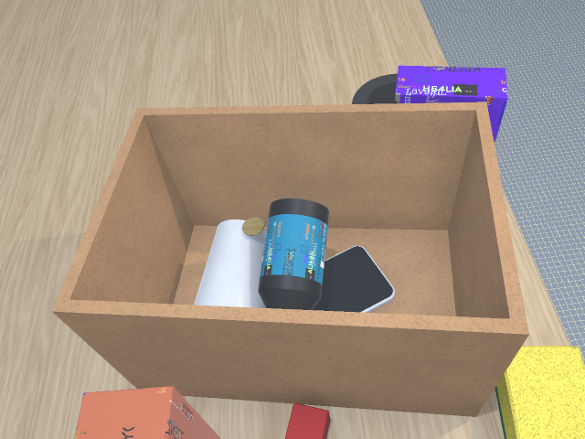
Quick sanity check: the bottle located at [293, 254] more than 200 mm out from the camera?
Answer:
Yes
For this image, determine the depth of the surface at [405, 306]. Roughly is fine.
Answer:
About 489 mm
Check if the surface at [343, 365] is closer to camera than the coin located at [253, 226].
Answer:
Yes
